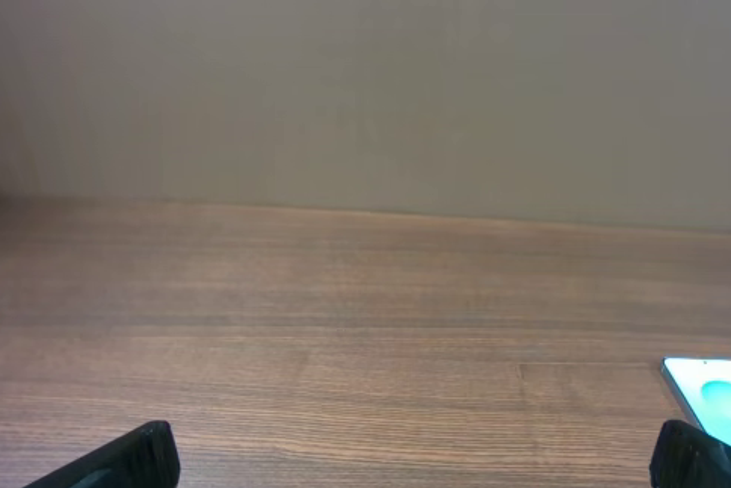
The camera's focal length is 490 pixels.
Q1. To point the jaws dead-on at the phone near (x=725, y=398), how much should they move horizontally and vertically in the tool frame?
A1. right: 22.3 cm, then down: 16.5 cm

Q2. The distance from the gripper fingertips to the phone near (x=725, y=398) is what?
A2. 34.7 cm

